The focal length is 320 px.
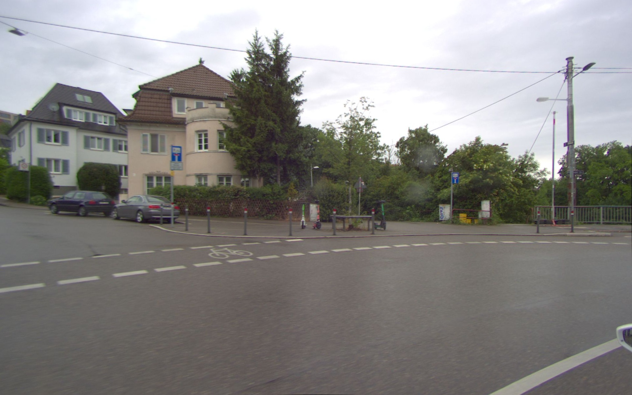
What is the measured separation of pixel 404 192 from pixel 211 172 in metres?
15.0

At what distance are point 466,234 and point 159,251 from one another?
33.0ft

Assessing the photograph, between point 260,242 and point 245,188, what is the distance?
12013 millimetres

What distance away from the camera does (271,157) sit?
22508mm

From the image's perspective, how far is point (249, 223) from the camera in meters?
15.4

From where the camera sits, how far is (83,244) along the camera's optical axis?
27.2 feet

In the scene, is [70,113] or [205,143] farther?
[70,113]

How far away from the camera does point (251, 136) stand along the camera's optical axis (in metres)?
21.4

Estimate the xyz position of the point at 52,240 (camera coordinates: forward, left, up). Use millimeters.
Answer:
(8669, 7110, -1044)

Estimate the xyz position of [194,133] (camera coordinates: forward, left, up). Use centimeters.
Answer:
(2383, 912, 468)

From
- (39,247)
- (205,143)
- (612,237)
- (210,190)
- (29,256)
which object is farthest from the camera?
(205,143)

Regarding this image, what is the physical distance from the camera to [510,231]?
1323cm

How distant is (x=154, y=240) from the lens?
8943mm

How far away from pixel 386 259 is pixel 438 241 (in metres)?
3.58

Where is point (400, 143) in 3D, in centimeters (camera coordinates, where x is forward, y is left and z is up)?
(3601, -909, 601)

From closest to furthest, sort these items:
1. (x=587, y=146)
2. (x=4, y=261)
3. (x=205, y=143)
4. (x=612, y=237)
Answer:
(x=4, y=261)
(x=612, y=237)
(x=205, y=143)
(x=587, y=146)

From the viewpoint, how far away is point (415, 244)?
9.28 meters

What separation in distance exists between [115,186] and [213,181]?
63.7ft

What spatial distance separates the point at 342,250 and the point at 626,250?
26.2ft

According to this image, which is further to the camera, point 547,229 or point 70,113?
point 70,113

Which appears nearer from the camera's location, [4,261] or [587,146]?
[4,261]

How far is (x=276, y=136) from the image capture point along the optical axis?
2317cm

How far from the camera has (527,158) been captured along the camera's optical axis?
39180 mm
